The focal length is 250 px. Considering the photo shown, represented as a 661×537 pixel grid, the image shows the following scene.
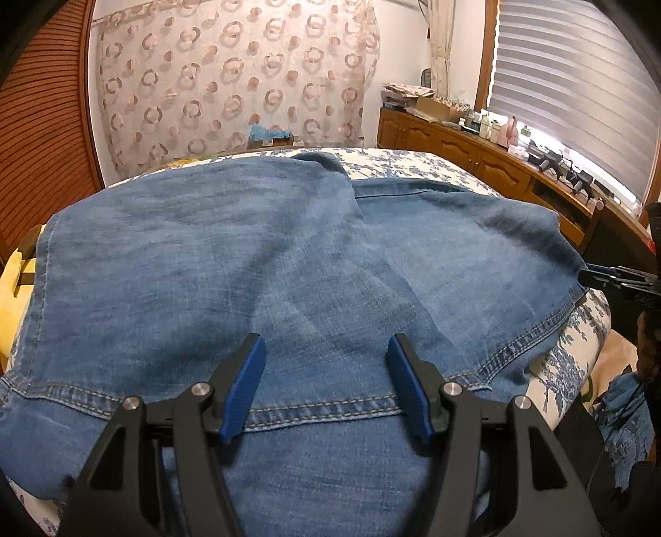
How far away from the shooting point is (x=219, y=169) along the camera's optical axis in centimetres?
16.7

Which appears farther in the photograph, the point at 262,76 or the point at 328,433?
the point at 262,76

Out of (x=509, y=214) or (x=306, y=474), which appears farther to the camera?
(x=509, y=214)

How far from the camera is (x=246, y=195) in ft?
0.544

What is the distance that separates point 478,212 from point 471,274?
0.393ft

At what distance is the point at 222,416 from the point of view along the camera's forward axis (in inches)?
2.49

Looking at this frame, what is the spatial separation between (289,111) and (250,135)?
0.367m

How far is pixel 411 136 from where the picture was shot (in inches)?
67.40

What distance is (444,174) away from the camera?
38.8cm

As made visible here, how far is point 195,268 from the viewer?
0.404 ft

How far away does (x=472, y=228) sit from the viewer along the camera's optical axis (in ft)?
0.808

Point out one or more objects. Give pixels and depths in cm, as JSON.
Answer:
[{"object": "patterned curtain", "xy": [231, 87], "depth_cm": 143.6}]

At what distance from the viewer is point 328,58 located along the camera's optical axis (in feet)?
4.861

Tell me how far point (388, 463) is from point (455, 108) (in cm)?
206.1

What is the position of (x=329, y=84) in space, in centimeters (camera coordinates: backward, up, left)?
(-164.5, 154.7, -0.8)

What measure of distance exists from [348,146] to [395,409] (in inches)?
91.24

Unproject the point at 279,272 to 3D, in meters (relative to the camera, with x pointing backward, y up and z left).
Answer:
(-0.144, 0.002, 0.028)

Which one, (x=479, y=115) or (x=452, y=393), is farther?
(x=479, y=115)
